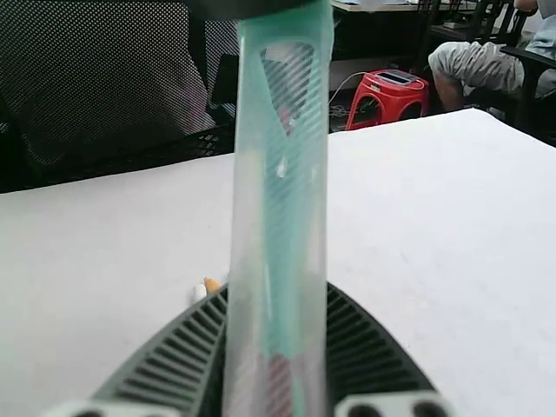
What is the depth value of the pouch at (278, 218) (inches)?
Roughly 5.4 inches.
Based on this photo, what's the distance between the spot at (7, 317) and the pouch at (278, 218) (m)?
Roughly 0.303 meters.
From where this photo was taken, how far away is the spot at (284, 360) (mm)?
Roughly 129 millimeters.
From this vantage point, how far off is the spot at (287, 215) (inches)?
Roughly 5.4 inches.
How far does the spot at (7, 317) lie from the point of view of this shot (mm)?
Roughly 323 millimeters.
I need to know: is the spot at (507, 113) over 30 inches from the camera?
Yes.
